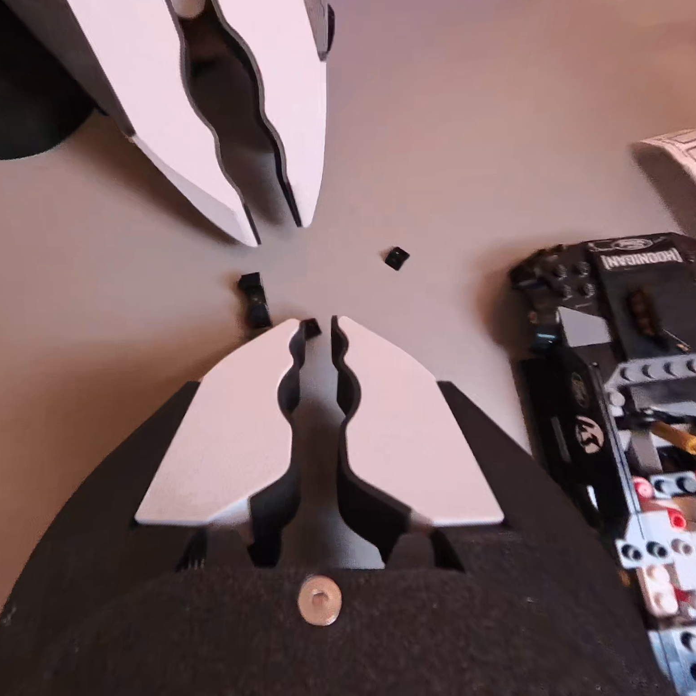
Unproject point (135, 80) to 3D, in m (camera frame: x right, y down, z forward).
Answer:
(-0.068, -0.085, 0.110)

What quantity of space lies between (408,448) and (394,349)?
3.8cm

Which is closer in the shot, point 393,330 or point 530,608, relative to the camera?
point 530,608

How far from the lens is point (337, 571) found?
0.173 feet

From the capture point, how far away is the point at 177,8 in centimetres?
12.7

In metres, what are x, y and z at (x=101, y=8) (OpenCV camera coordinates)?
(-0.073, -0.100, 0.101)

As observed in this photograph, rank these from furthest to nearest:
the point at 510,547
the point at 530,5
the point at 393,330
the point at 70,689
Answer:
the point at 530,5 → the point at 393,330 → the point at 510,547 → the point at 70,689

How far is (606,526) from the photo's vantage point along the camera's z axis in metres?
0.132

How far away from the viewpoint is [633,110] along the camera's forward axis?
0.641 ft

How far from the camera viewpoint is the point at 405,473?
7.3 cm

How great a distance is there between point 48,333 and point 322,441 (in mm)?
132

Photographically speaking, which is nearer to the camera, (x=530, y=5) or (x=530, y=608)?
(x=530, y=608)

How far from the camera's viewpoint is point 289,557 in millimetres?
141

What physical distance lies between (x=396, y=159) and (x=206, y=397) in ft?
0.505

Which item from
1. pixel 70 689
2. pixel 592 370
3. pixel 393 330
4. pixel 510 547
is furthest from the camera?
pixel 393 330

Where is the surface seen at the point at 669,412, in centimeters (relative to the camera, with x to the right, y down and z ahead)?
(11.4, 2.3, 14.0)

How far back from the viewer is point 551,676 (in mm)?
45

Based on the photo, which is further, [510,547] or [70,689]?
[510,547]

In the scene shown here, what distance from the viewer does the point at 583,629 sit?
0.174ft

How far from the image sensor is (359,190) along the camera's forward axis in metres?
0.178

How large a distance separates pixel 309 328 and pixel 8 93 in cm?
18.5

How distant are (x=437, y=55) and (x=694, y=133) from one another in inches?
5.00

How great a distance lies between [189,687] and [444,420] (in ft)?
0.211
